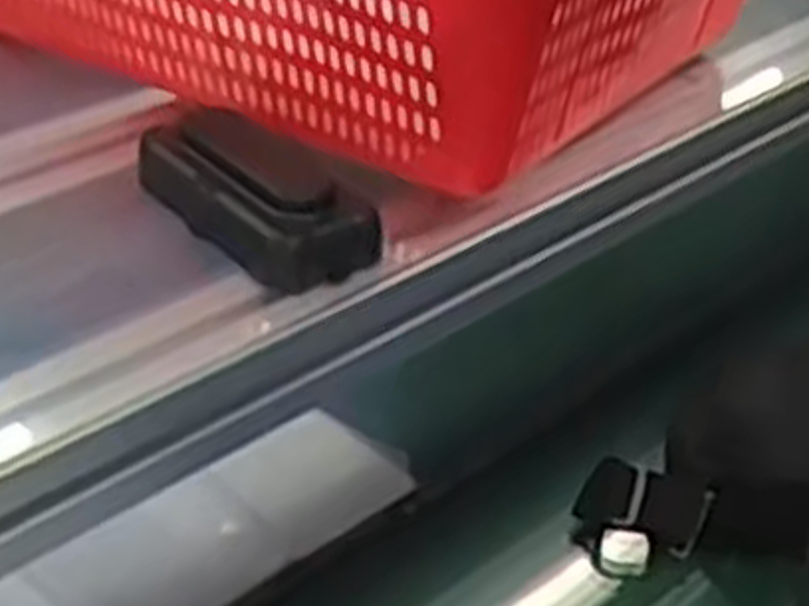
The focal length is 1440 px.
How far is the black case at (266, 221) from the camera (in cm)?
54.0
